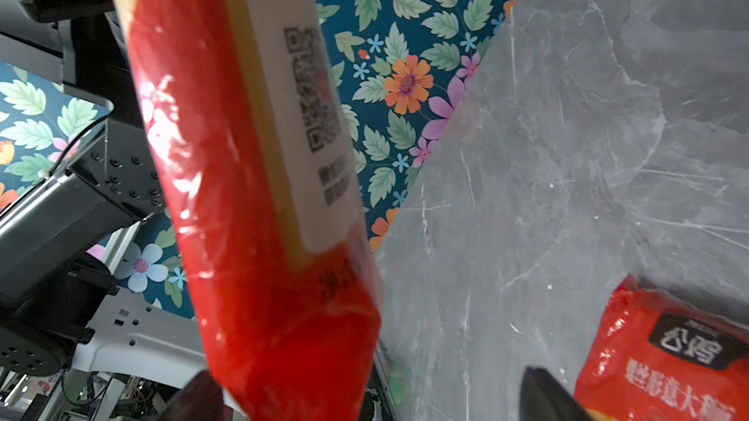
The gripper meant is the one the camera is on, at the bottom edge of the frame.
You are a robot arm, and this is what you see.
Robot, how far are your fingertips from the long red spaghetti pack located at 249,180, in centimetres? 5.6cm away.
